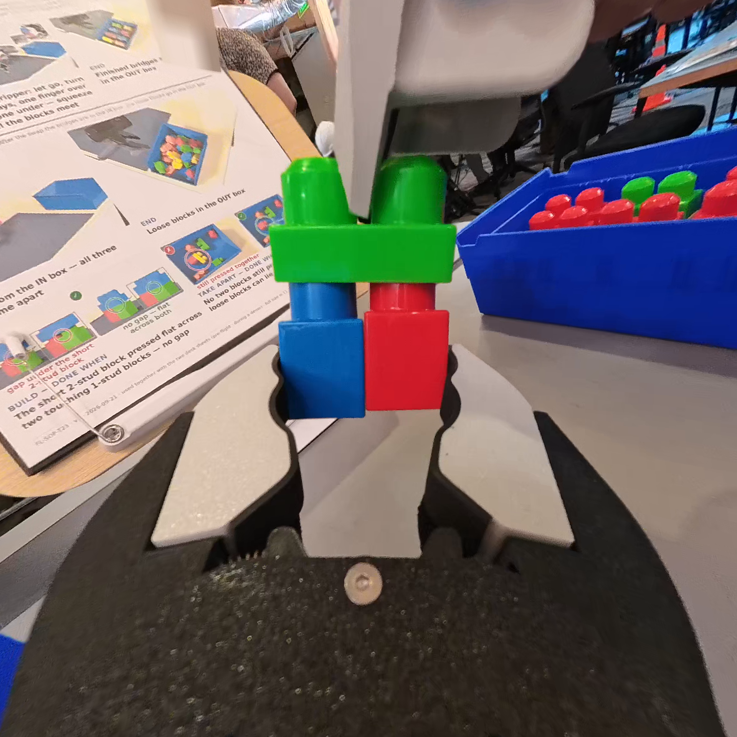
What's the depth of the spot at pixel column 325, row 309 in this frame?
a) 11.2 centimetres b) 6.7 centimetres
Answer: a) 11.2 centimetres
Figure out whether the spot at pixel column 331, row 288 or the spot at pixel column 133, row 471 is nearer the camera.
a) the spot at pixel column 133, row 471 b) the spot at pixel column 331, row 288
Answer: a) the spot at pixel column 133, row 471
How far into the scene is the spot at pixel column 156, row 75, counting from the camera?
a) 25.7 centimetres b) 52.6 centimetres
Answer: a) 25.7 centimetres
